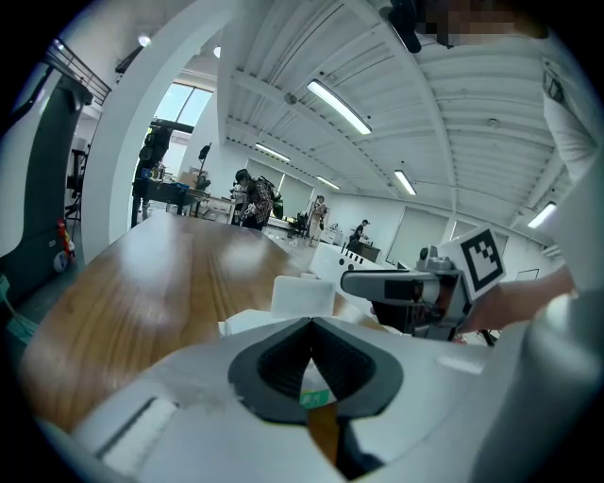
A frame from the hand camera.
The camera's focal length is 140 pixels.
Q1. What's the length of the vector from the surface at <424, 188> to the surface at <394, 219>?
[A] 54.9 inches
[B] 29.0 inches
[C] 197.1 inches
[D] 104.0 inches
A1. [A]

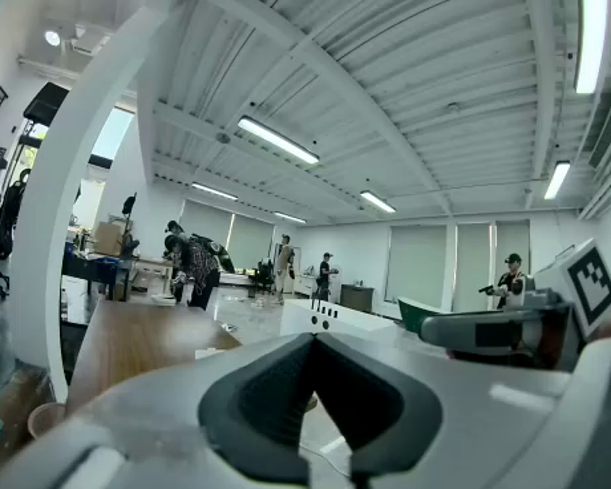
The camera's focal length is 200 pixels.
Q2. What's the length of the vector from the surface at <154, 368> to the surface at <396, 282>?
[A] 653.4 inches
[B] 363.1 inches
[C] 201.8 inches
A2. [C]

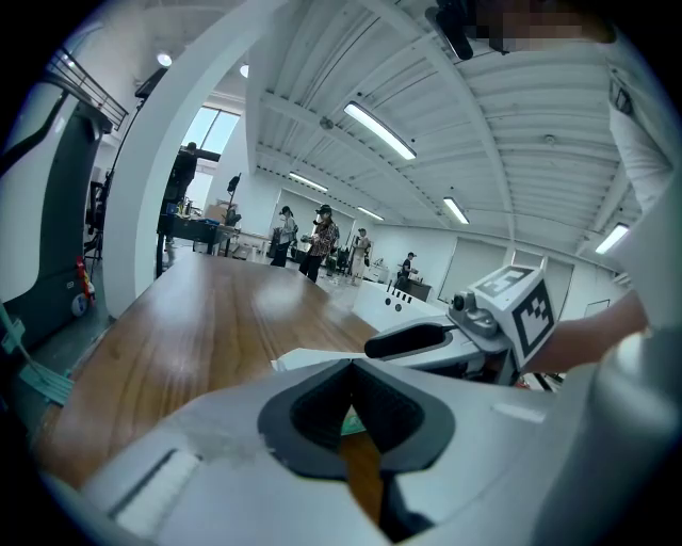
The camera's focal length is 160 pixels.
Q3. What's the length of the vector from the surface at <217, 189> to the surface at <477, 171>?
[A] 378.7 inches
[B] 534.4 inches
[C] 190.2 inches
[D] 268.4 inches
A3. [D]

